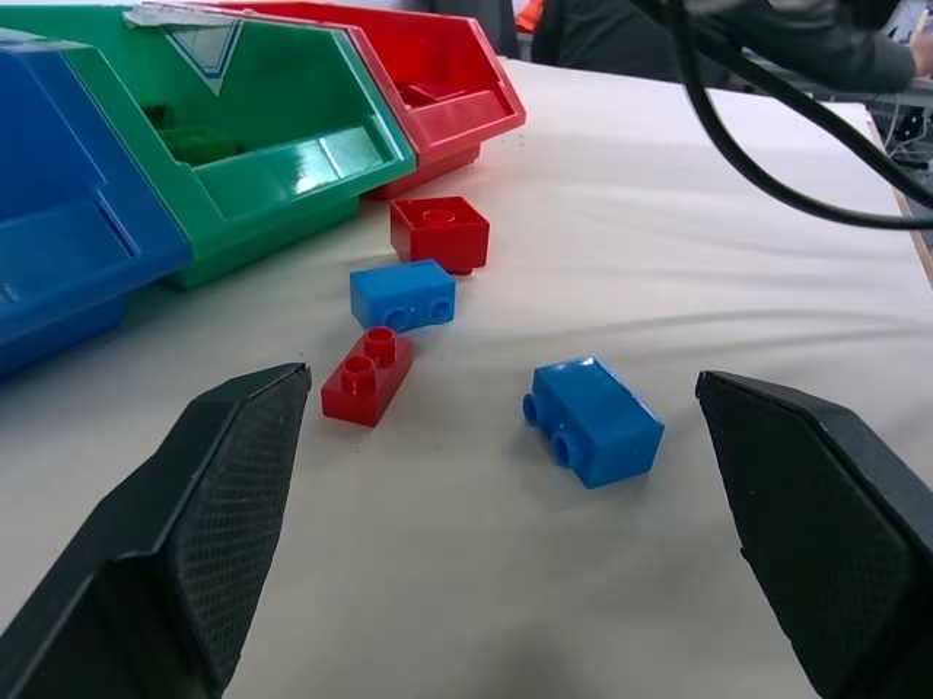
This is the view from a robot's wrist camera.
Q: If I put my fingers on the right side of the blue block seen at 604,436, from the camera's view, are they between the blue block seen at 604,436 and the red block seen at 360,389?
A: no
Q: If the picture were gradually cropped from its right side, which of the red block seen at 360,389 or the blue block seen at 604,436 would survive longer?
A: the red block
